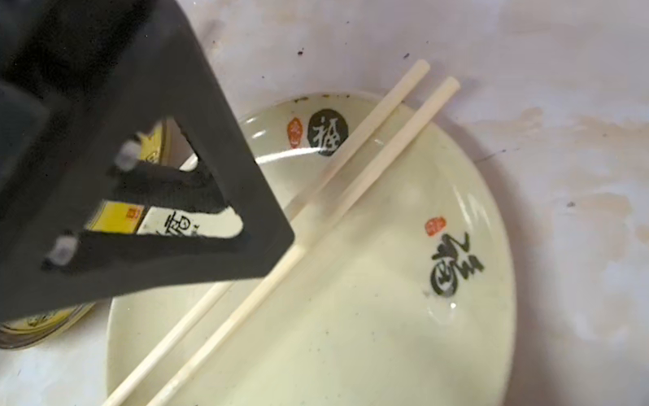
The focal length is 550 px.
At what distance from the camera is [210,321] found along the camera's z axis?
0.209 metres

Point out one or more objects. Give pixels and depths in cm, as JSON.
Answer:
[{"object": "cream plate", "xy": [355, 386], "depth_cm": 17.4}]

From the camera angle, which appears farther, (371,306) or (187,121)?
(371,306)

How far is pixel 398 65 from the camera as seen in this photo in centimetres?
22.0

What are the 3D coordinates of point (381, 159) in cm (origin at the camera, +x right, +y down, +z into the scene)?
(1.7, -1.4, 17.8)

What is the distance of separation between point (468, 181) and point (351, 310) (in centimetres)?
5.4

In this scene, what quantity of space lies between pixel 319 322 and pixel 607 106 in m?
0.111

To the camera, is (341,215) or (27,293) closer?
(27,293)

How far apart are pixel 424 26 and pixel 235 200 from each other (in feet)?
0.430

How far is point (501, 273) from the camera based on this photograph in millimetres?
154

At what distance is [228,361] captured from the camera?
19.8 cm

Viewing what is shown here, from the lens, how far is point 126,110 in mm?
91

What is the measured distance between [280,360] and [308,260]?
0.034 metres

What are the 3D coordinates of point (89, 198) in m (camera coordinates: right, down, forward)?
(-0.044, -0.001, 0.097)

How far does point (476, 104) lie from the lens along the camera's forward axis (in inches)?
7.77

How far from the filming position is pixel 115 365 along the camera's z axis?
0.671ft

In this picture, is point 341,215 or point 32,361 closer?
point 341,215

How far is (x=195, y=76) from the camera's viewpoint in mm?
97
